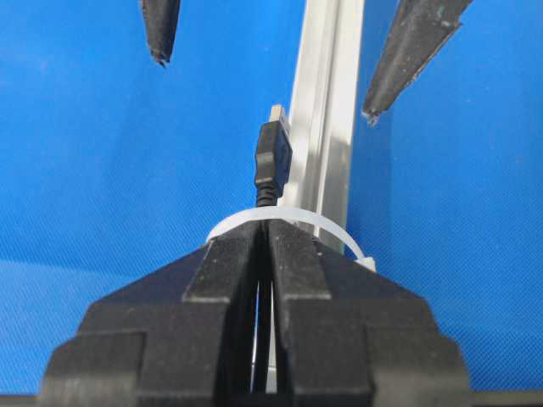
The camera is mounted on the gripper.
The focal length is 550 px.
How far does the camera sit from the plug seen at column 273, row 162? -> The plug seen at column 273, row 162 appears at a camera distance of 0.168 meters.
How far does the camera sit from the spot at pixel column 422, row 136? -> The spot at pixel column 422, row 136 appears at a camera distance of 0.274 meters.
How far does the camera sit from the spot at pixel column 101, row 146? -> The spot at pixel column 101, row 146 appears at a camera distance of 0.271 meters.
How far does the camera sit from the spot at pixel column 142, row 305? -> The spot at pixel column 142, row 305 appears at a camera distance of 0.080 meters.
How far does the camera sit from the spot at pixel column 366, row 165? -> The spot at pixel column 366, row 165 appears at a camera distance of 0.266 meters.
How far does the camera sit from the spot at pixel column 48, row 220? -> The spot at pixel column 48, row 220 appears at a camera distance of 0.251 meters.
